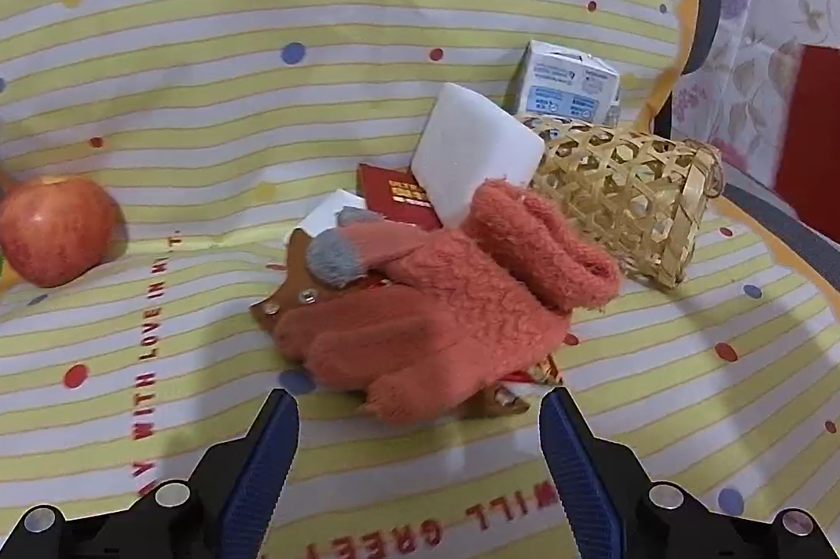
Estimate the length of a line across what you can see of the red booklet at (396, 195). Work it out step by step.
Real size ≈ 4.9 cm
Edge pixels: (356, 185), (430, 204)
Apparent size = √((430 - 356)² + (204 - 185)²) = 76 px
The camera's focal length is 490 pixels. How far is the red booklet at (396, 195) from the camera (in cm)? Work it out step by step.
Depth = focal length × real size / apparent size = 490 × 4.9 / 76 = 31.6 cm
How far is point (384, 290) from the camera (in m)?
0.20
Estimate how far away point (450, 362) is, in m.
0.18
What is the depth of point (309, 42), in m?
0.26
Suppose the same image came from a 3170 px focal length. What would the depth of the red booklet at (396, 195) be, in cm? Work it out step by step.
Depth = focal length × real size / apparent size = 3170 × 4.9 / 76 = 204.4 cm
